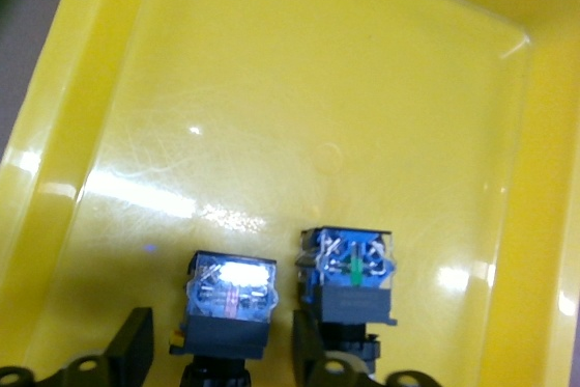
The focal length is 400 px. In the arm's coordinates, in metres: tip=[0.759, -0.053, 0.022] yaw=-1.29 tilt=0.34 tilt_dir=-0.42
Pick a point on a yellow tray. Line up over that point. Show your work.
Yellow tray: at (238, 92)
Where the gripper would land: (224, 331)
Gap right in the picture: about 0.009 m
Gap up in the picture: about 0.109 m
Picture right, in the arm's axes = (cos(yaw), sin(yaw)) = (cos(-1.29), sin(-1.29)) = (0.277, -0.961)
Picture up, in the arm's axes = (-sin(yaw), cos(yaw)) = (0.961, 0.277)
Move = gap right * picture right + gap up * picture up = 0.009 * (0.277, -0.961) + 0.109 * (0.961, 0.277) = (0.107, 0.022) m
New position = tip + move = (0.759, -0.053) + (0.107, 0.022) = (0.866, -0.031) m
Length of the move = sqrt(0.107^2 + 0.022^2) = 0.109 m
Lined up before the move (within 0.02 m)? 0.109 >= 0.02, so no
